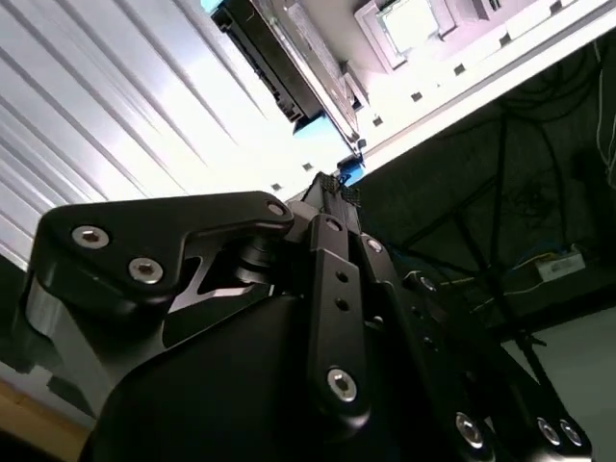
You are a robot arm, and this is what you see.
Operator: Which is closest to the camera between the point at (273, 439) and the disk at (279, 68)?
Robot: the point at (273, 439)
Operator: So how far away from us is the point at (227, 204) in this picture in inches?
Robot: about 4.1 in
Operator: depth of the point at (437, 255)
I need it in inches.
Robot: about 53.5 in
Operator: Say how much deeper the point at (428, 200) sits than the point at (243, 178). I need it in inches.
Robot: about 34.5 in
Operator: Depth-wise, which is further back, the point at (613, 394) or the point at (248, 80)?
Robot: the point at (613, 394)
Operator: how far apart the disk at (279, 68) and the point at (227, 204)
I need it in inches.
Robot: about 4.2 in
